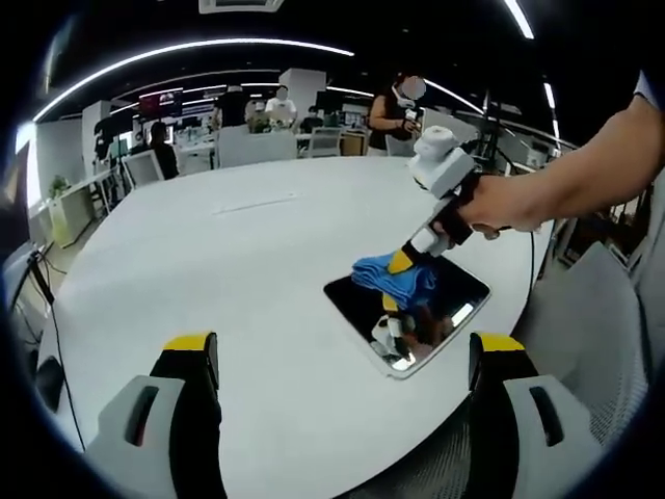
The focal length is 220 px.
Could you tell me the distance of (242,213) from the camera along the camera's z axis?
21.06 inches

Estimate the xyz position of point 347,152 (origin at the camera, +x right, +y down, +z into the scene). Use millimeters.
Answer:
(134, -1887, 4093)

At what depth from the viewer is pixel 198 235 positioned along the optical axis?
0.429 metres

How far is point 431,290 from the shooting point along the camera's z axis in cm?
30.5

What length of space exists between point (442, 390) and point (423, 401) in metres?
0.026

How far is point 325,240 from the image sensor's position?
1.408 feet

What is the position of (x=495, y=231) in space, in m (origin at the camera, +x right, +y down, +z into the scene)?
(0.198, -0.021, 0.233)

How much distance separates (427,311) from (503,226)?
0.149 metres

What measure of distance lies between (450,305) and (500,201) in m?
0.162

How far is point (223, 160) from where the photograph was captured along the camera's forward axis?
1.069 metres

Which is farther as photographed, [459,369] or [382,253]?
[382,253]

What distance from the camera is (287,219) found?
506 mm

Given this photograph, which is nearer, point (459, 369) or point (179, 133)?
point (459, 369)

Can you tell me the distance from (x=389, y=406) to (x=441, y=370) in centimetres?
7.4

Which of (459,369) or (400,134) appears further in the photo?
(400,134)

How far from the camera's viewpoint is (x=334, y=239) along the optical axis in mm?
434

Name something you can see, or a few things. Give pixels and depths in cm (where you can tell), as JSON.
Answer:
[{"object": "grey mesh chair", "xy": [592, 312]}, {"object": "blue cleaning cloth", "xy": [387, 273], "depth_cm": 30.7}, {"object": "mirror", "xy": [410, 307]}, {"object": "round white worktop", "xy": [208, 260], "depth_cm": 35.2}]

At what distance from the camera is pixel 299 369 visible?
7.95 inches
